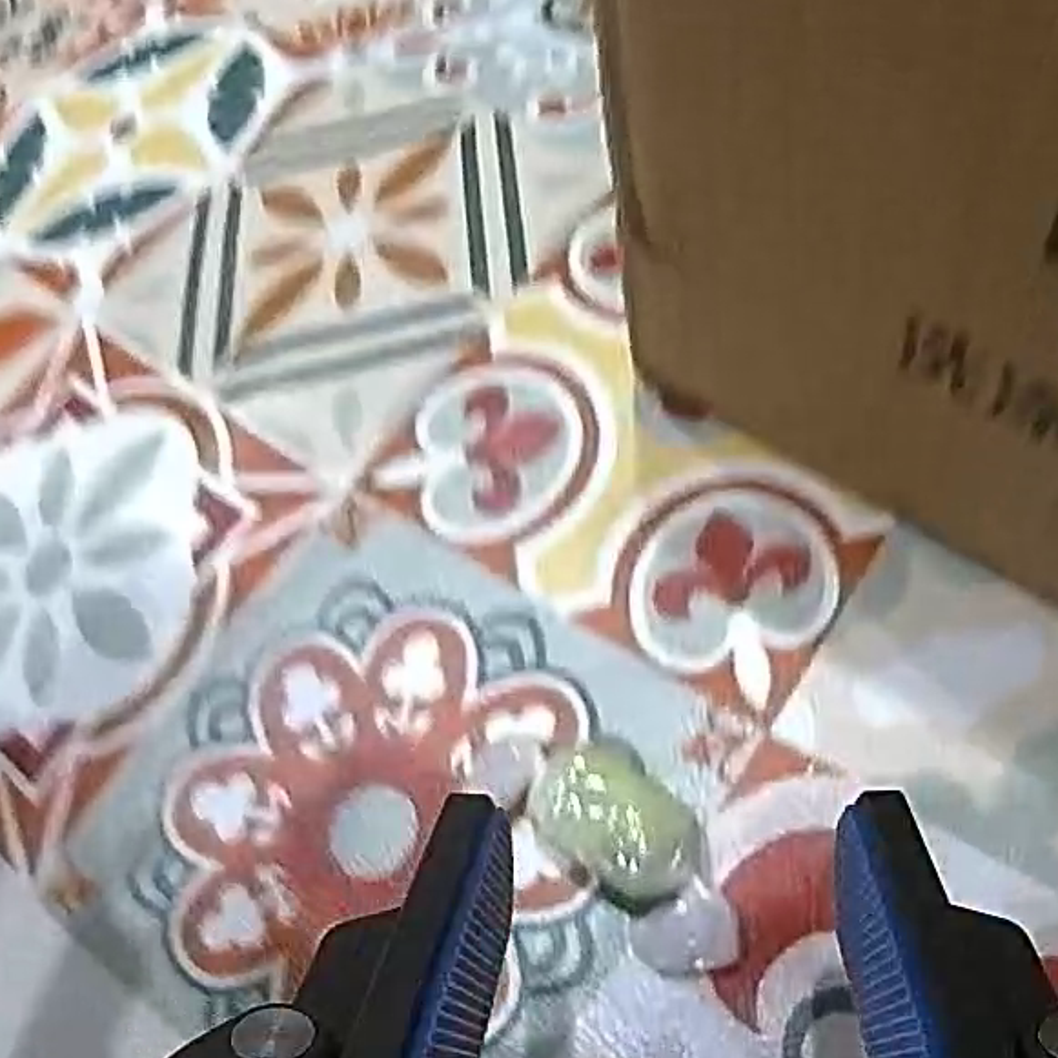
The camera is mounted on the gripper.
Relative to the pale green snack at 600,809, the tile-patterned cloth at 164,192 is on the left in the image.
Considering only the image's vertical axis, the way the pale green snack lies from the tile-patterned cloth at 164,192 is down.
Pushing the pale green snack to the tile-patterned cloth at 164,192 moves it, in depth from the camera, farther
